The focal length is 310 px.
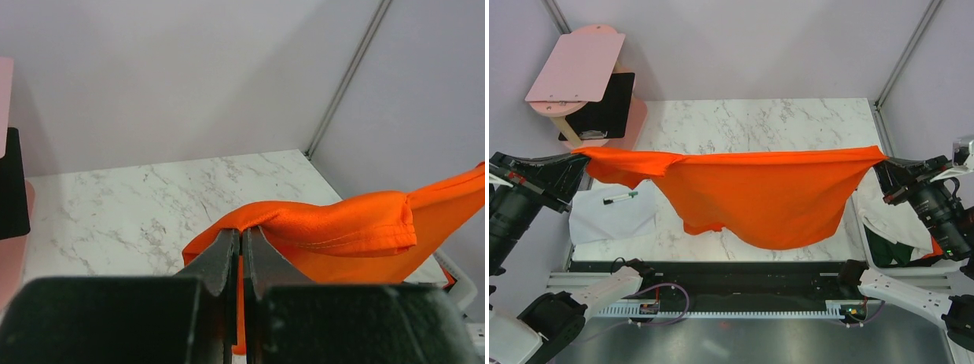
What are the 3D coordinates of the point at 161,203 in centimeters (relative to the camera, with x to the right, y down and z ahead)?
(-23.4, 6.1, 89.2)

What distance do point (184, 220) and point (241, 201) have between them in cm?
19.8

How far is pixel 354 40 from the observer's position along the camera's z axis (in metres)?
1.01

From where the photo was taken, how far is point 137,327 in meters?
0.03

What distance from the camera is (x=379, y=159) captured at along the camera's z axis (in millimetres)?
1054

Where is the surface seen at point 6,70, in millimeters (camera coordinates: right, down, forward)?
(-412, -193, 535)

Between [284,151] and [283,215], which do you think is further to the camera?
[284,151]

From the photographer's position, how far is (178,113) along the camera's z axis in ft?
2.99

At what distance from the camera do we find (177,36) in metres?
0.75

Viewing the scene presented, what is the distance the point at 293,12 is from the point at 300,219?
2.790 ft

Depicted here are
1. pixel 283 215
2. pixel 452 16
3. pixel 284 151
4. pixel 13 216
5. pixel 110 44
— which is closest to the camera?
pixel 283 215

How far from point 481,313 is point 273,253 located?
1046 mm

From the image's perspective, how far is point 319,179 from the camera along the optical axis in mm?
1177

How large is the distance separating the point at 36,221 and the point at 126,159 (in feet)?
0.97

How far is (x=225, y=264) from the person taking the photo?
85 mm

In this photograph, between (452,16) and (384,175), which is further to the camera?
(384,175)

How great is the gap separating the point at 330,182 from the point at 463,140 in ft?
1.67

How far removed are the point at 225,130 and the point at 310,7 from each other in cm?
44.2

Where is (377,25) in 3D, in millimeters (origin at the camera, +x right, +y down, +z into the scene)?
(436, -505, 980)

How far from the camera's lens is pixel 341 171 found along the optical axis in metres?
1.20

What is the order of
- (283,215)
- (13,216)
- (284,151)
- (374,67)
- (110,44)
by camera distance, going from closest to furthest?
(283,215) < (13,216) < (110,44) < (374,67) < (284,151)

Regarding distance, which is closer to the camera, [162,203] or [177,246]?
[177,246]

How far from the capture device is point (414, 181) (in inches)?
37.66
